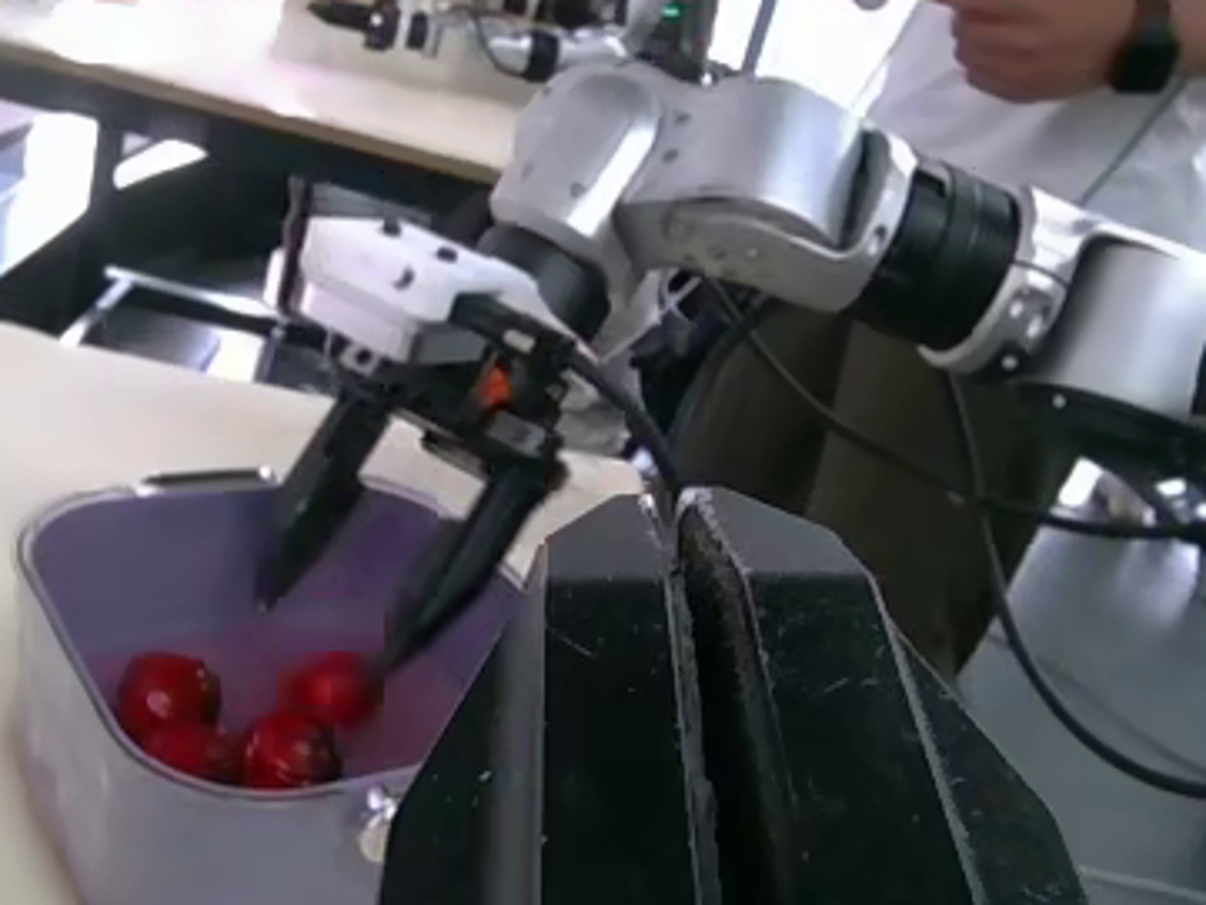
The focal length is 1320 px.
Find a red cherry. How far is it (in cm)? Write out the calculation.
Position in the image: (288, 746)
Edge pixels: (245, 751), (339, 751)
Size in pixels = 339 - 245 = 94 px
True size ≈ 2.6 cm
Distance = focal length × true size / size in pixels = 1320 × 2.6 / 94 = 36.5 cm
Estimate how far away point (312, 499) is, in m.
0.396
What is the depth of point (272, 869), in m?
0.322
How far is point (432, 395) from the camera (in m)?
0.359
